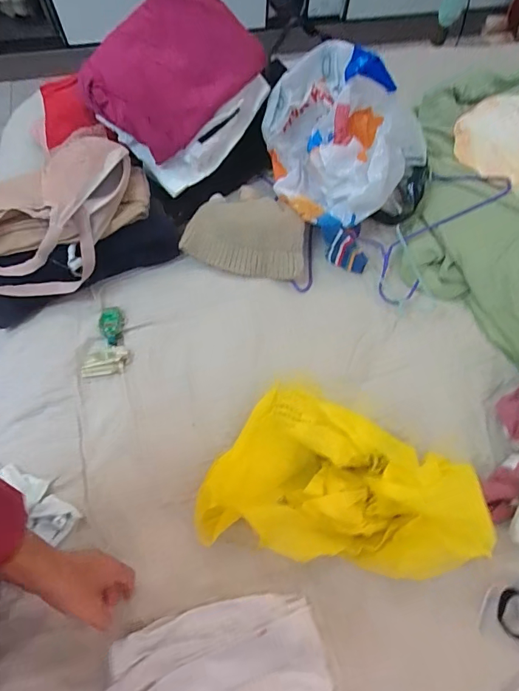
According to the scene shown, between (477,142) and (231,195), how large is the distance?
0.466 meters

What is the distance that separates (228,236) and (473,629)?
66.5cm

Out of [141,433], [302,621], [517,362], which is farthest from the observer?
[517,362]

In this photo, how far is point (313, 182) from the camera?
0.753 m

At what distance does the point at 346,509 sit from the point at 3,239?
2.012ft

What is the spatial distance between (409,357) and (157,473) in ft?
1.434

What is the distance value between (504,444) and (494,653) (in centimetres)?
27.0

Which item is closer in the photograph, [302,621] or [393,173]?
[302,621]

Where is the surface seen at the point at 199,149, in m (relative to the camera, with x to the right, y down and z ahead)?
(-0.099, -0.324, 0.685)

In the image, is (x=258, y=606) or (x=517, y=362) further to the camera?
(x=517, y=362)

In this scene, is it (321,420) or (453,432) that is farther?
(453,432)

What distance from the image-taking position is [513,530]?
1.779 feet

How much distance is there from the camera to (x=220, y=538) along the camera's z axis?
54.4 centimetres

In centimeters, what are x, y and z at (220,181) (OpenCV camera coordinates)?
(-6.9, -29.3, 73.9)

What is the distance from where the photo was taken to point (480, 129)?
0.770 m

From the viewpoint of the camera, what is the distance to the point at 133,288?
69.3 centimetres

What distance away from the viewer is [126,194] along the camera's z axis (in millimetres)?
643

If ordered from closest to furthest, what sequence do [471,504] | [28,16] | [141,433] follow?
[471,504]
[141,433]
[28,16]

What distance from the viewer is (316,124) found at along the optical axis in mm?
710

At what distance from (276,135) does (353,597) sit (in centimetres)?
73.3

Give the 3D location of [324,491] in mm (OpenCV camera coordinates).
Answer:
(81, 182, 517)

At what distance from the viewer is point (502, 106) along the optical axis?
78.1 cm

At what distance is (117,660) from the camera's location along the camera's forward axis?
47.4 centimetres
